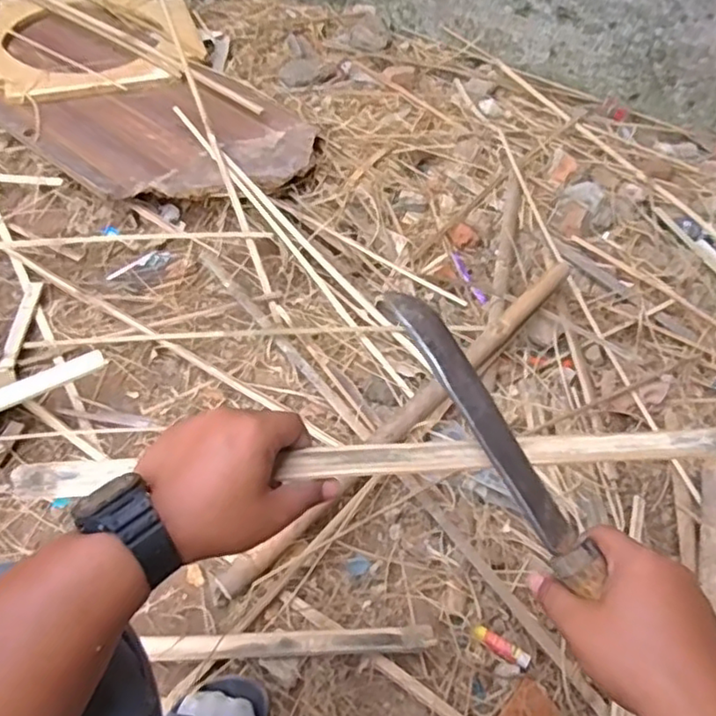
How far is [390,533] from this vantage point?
0.878 metres

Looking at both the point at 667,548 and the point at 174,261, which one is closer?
the point at 667,548

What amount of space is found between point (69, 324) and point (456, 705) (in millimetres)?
802

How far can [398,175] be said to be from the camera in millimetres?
1276

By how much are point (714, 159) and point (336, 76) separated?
0.875 meters

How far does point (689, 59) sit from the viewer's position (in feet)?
4.485

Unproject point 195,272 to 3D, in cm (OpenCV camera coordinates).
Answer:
(-29.7, -15.7, 115.7)

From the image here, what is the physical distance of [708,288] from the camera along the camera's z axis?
1177 mm

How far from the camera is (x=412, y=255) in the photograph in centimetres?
113.8

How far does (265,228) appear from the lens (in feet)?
3.751

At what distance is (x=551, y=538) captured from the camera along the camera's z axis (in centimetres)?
41.2

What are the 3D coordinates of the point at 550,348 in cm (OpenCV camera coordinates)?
(32.4, -1.6, 106.5)

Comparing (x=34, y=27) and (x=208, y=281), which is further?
(x=34, y=27)

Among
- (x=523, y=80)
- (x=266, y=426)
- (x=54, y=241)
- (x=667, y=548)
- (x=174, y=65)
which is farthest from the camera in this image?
(x=523, y=80)

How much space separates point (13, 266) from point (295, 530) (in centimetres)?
67.9

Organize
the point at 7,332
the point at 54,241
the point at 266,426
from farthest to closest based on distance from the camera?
the point at 54,241 → the point at 7,332 → the point at 266,426

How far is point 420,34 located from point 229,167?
2.408 ft

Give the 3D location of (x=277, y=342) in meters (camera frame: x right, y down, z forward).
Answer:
(-0.131, -0.025, 1.027)

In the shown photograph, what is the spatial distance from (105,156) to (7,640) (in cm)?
104.0

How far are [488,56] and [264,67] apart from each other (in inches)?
21.80

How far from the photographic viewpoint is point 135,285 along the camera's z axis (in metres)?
1.107

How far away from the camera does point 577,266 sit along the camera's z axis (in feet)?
3.927
